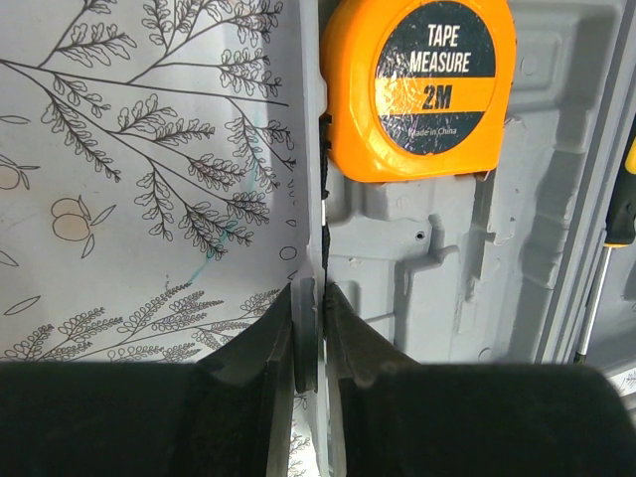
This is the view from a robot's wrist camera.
Q1. L/R offset to the screwdriver at (621,216) from the tips in centimetres?
A1. right: 13 cm

Q2. Based on this wrist cam shot, is the tape measure at (418,72) left of where the TCP is now? (yes/no)
A2. no

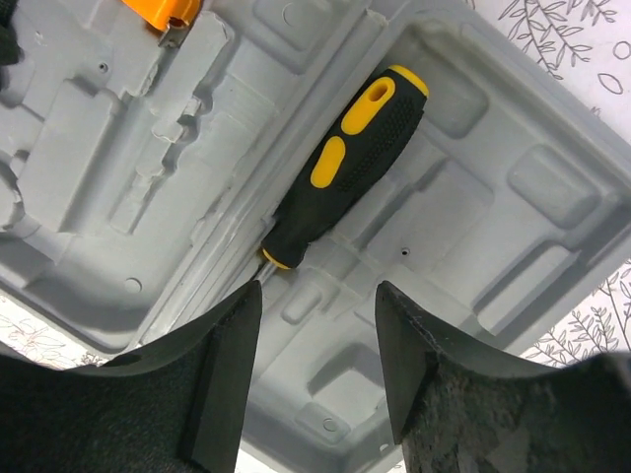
Q3. Based on this wrist cam shot, is the screwdriver at (367,138) left of where the TCP is now? (yes/no)
A3. no

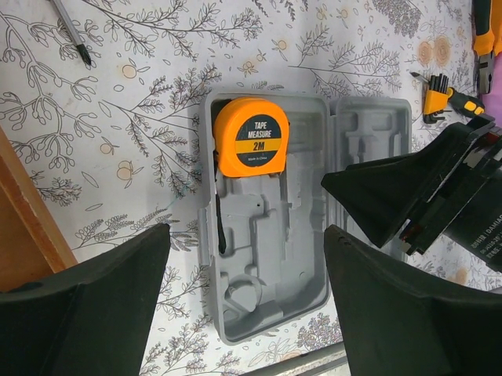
Q4. Based on this wrist cam shot, is the screwdriver at (469,106) left of where the TCP is now? (yes/no)
A4. no

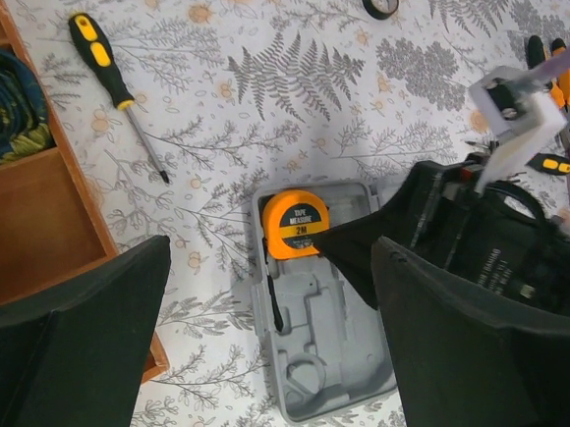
Q5. Based on this wrist cam shot, is the screwdriver at (91,43) left of where the TCP is now? (yes/no)
A5. yes

